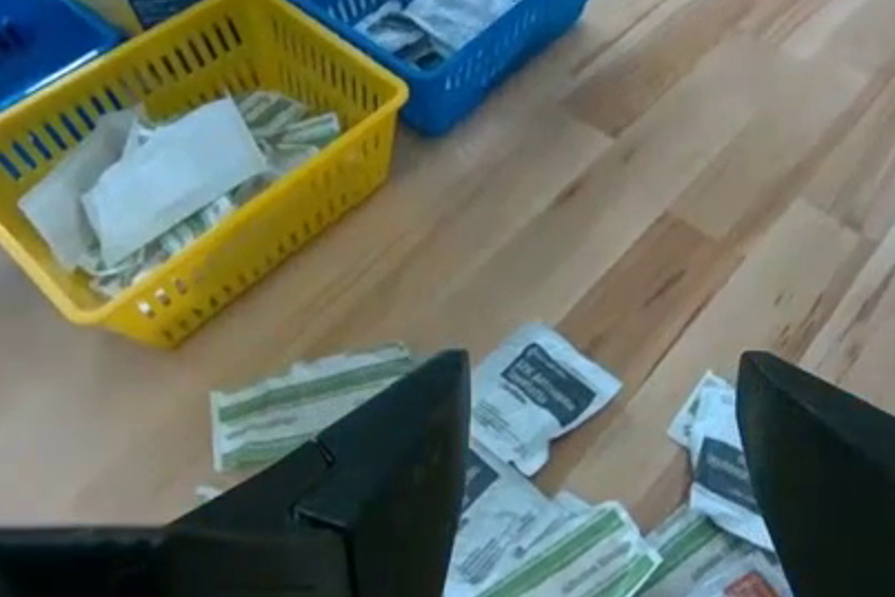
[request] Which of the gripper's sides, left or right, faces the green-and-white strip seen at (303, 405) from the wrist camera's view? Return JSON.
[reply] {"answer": "left"}
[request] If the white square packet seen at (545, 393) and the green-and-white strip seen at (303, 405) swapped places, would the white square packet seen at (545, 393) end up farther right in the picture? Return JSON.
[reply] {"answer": "no"}
